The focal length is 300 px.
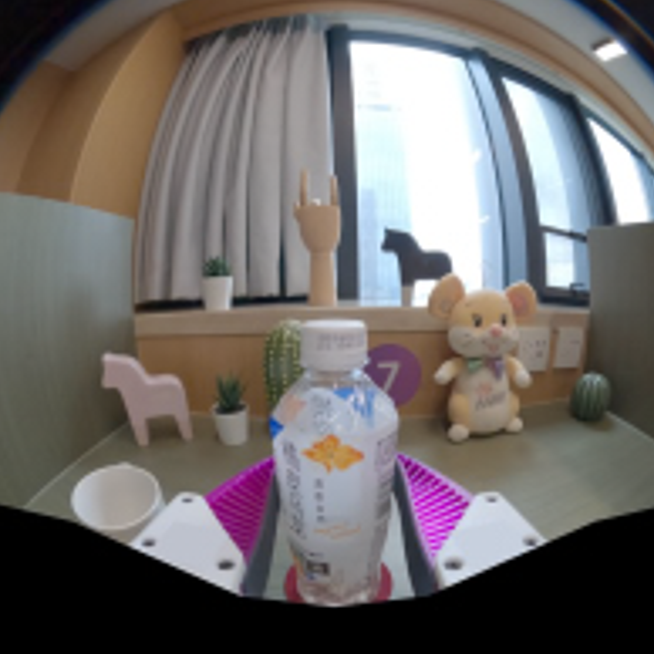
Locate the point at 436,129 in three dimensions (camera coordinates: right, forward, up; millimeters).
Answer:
(471, 1009, 874)

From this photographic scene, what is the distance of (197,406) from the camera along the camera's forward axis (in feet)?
1.724

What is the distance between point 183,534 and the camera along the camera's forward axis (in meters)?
0.069

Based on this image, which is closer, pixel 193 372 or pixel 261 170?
pixel 193 372

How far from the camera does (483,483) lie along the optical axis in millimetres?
293

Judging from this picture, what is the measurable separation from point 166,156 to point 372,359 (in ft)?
2.870

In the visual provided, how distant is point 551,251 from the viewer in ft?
3.329

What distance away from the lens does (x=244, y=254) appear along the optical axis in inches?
29.34

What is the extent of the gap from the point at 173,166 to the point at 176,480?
85.4 centimetres

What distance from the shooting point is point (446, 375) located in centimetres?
42.9

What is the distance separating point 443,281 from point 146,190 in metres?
0.977

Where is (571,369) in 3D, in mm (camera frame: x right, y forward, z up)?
(548, 483, -88)

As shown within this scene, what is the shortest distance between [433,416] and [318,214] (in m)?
0.449

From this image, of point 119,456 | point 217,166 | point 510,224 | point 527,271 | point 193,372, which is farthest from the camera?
point 510,224

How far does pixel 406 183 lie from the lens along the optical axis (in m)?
1.031

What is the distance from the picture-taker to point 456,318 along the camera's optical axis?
42.4 centimetres

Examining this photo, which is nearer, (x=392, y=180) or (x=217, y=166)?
(x=217, y=166)

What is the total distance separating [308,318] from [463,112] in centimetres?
132.8

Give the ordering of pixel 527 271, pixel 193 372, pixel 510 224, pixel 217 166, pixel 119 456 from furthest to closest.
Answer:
pixel 510 224 → pixel 527 271 → pixel 217 166 → pixel 193 372 → pixel 119 456

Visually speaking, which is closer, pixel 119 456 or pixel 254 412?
pixel 119 456

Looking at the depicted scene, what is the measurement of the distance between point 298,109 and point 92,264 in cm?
76.7

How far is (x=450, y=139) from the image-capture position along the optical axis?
1020 millimetres

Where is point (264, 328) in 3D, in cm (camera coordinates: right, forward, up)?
(-10.5, 49.2, -0.2)
